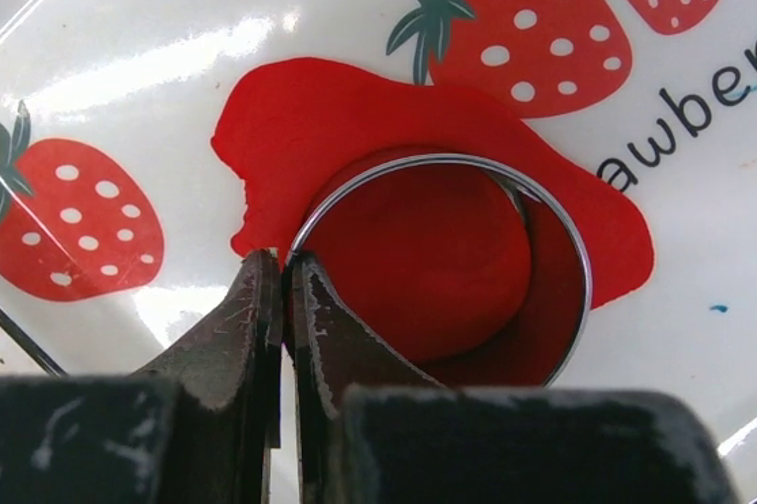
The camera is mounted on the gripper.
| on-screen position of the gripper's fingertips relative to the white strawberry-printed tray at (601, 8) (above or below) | below |
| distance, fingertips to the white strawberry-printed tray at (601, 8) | 105 mm |
